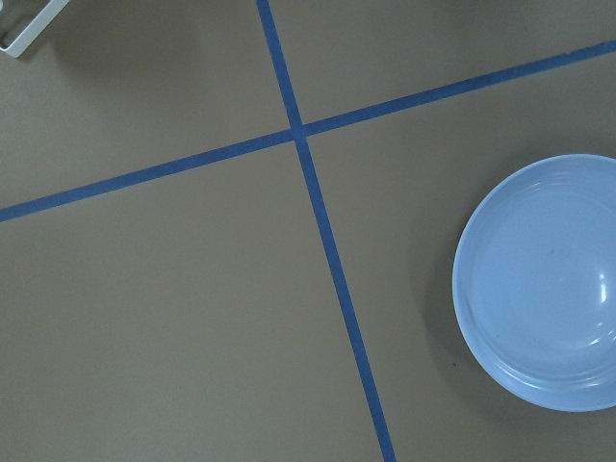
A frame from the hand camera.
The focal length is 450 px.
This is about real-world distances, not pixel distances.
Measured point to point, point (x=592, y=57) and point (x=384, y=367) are 0.314 metres apart.
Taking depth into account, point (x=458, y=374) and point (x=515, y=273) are 0.098 metres apart.
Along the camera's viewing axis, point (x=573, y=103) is 0.376 metres out.
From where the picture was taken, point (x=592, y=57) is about 0.375 metres away.
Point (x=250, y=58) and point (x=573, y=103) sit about 0.273 metres from each other.
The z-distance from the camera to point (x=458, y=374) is 0.380 metres.
